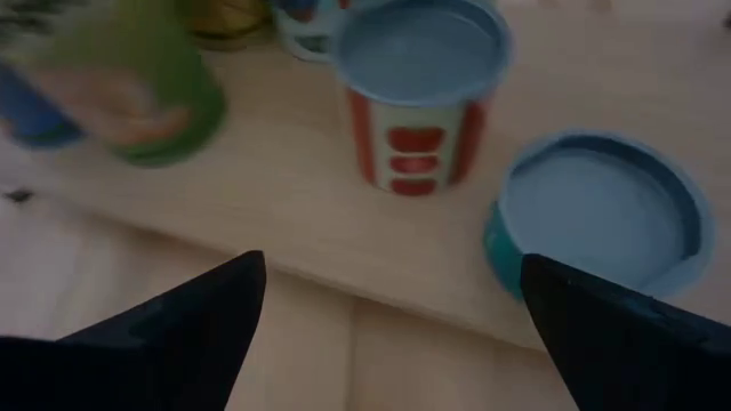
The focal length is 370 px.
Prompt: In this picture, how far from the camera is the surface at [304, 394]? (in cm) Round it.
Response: Somewhere near 17 centimeters.

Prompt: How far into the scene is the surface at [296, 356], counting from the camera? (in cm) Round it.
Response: Maybe 18 centimeters.

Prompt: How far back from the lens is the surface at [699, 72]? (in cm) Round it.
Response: Around 19 centimeters.

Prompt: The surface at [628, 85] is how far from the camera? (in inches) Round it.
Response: The surface at [628, 85] sits about 8 inches away.

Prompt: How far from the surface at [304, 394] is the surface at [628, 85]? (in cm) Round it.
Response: Estimated: 23 centimeters.

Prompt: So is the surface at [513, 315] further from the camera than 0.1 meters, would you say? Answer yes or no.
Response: yes

